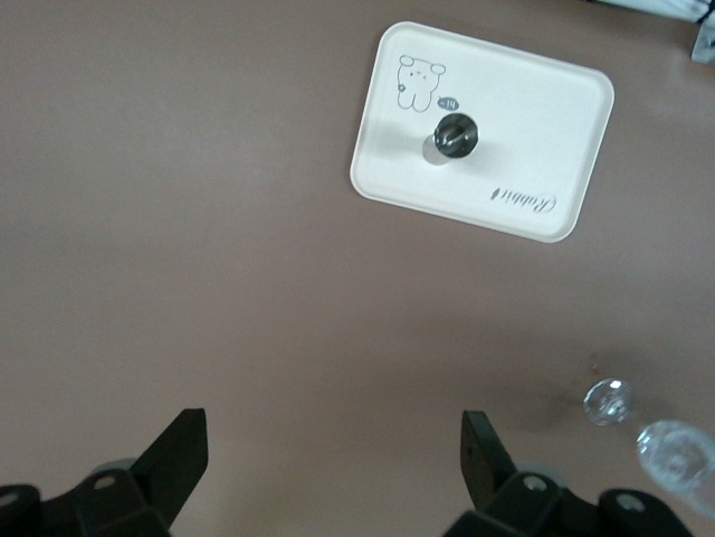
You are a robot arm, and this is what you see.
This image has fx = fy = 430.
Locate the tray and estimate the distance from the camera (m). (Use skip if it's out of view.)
x=535, y=124, 0.561 metres

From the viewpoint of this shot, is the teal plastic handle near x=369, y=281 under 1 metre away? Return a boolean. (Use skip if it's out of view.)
skip

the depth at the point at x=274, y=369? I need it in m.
about 0.613 metres

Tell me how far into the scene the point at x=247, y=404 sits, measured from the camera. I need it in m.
about 0.620 metres

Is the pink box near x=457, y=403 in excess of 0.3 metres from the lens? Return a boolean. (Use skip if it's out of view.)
skip

